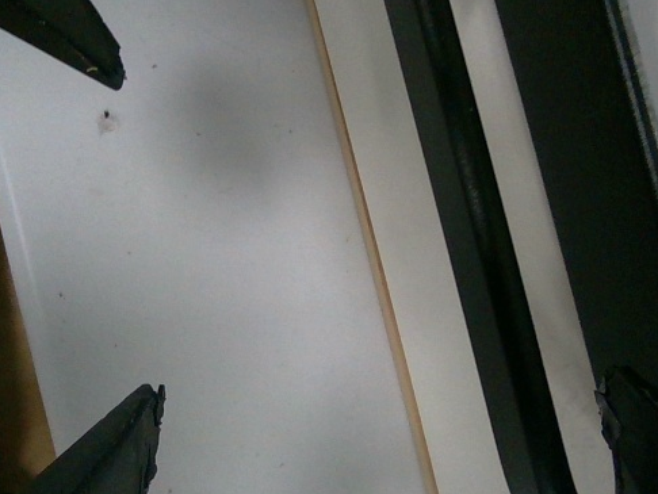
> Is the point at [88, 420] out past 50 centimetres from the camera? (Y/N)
N
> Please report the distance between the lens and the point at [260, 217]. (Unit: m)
0.270 metres
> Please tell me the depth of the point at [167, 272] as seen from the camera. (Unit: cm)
25.6 centimetres
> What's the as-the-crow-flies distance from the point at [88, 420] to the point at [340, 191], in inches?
6.4 inches
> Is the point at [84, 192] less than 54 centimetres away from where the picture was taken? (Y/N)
Y
